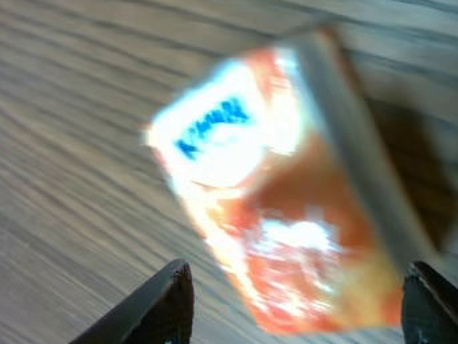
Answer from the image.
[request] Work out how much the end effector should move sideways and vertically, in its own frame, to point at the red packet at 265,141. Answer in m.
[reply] 0.007 m left, 0.027 m up.
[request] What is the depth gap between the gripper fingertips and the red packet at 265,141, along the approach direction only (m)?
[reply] 0.015 m.
